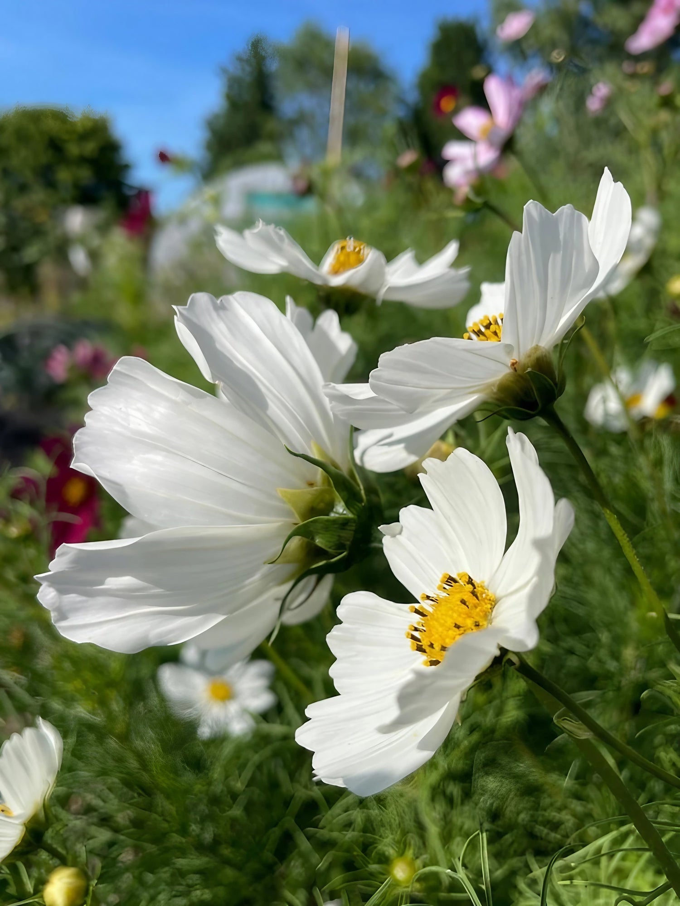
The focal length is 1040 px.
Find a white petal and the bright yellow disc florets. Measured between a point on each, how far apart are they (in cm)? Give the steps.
White petal: at (159, 583), depth ≈ 17.3 cm
Bright yellow disc florets: at (449, 615), depth ≈ 17.2 cm
Offset in the image plane ≈ 4.8 cm
Depth offset = 17.3 - 17.2 = 0.1 cm
Distance = √(offset in the image plane² + depth offset²) = √(4.8² + 0.1²) = 4.8 cm
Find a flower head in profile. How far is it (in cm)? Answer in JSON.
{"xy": [215, 485], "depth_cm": 18.1}
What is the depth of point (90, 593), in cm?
17.1
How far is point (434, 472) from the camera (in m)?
0.17
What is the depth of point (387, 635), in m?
0.18
